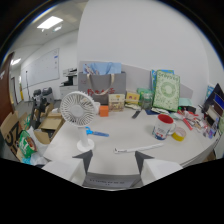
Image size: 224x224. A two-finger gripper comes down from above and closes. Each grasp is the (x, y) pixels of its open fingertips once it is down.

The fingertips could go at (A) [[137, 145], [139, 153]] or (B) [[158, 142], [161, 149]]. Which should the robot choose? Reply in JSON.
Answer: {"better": "A", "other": "off_balance"}

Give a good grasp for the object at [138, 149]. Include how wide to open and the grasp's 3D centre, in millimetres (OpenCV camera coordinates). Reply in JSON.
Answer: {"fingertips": [[139, 145], [141, 153]], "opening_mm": 39, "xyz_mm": [112, 144, 306]}

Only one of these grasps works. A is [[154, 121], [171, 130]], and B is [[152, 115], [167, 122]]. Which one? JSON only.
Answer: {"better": "A", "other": "finger_hits_object"}

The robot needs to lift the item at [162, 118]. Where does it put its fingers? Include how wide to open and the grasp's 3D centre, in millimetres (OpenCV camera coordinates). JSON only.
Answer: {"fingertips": [[155, 120], [171, 128]], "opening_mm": 90, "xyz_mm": [229, 54, 338]}

